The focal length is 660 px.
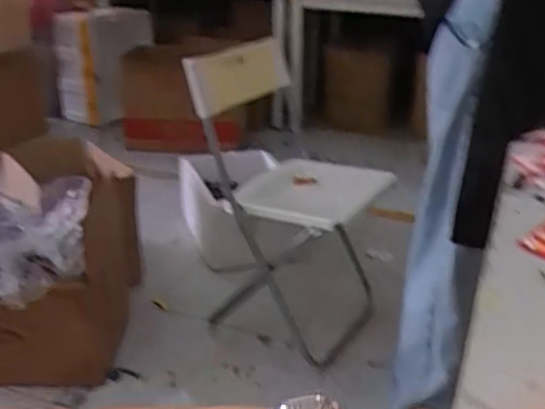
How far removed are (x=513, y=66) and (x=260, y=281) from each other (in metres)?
1.15

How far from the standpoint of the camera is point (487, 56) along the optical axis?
3.626 ft

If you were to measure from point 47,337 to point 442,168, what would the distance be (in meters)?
0.96

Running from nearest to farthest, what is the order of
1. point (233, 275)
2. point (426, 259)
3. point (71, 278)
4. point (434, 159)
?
point (434, 159) < point (426, 259) < point (71, 278) < point (233, 275)

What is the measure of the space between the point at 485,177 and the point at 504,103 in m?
0.14

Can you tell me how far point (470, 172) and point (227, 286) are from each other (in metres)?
1.20

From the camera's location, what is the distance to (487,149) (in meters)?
1.20

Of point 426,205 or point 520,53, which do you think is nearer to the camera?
point 520,53

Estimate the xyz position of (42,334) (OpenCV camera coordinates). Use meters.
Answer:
(-0.523, 0.295, 1.513)

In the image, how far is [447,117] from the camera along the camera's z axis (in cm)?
121.5

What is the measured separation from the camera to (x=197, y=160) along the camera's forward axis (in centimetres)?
255.8

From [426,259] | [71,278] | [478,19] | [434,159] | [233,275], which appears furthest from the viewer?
[233,275]

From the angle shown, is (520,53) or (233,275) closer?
(520,53)

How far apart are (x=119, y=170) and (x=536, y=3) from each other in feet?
4.39

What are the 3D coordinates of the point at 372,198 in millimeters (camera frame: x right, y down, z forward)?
(273, -16, 1796)

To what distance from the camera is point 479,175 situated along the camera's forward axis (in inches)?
45.61

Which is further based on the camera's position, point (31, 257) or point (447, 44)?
point (31, 257)

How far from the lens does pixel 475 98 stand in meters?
1.14

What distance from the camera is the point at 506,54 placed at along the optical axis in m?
1.11

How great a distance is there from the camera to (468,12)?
3.624 ft

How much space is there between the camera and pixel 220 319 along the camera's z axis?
2.06 meters

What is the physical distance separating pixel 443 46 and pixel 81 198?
1.00m

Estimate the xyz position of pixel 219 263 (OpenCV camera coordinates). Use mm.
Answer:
(-179, 201, 2260)
